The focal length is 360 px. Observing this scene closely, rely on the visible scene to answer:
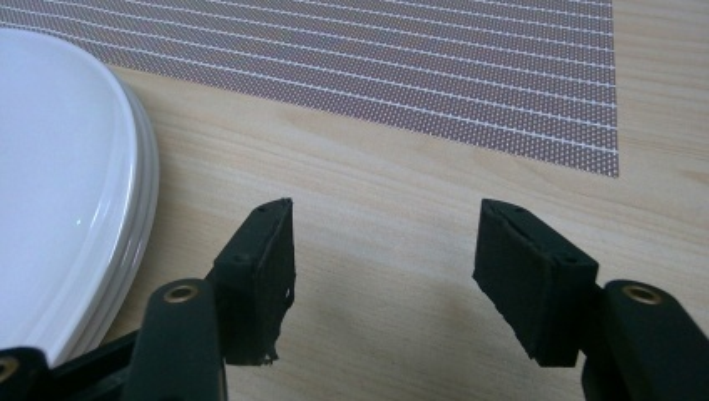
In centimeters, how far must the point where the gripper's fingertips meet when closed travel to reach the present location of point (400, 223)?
2.1

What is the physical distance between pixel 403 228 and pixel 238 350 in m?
0.077

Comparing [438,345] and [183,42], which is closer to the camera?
[438,345]

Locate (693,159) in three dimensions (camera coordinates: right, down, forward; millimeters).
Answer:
(131, -16, 139)

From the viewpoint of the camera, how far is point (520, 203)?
0.437 feet

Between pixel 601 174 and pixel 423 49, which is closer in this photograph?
pixel 601 174

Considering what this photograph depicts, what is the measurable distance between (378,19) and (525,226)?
155 millimetres

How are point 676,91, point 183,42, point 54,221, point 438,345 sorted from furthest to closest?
1. point 183,42
2. point 676,91
3. point 54,221
4. point 438,345

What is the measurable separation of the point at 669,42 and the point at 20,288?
28.8 centimetres

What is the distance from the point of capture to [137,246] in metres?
0.110

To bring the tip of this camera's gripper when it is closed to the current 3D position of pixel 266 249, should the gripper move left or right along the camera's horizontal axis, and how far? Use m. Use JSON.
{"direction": "left", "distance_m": 0.026}

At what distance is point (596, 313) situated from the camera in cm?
6.4

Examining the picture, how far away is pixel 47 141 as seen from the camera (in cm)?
14.9

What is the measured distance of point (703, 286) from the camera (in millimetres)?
115

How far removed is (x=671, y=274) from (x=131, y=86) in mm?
233

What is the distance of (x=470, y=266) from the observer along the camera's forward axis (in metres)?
0.122

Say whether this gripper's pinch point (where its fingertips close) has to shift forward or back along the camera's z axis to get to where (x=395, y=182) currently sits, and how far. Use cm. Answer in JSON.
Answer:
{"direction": "forward", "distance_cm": 2.8}

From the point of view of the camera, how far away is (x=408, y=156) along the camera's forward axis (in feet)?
0.480

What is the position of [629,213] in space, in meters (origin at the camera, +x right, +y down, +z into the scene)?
(0.099, 0.005, 0.129)

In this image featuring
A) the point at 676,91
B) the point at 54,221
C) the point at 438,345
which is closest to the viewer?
the point at 438,345

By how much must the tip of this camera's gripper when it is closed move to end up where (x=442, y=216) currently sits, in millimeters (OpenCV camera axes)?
(23, -1, 20)

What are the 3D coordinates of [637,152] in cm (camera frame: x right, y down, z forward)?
(11.2, -1.9, 14.2)

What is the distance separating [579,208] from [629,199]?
1.9 cm

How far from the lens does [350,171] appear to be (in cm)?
14.4

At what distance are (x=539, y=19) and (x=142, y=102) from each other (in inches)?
7.92

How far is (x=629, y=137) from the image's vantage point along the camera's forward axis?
14.6 centimetres
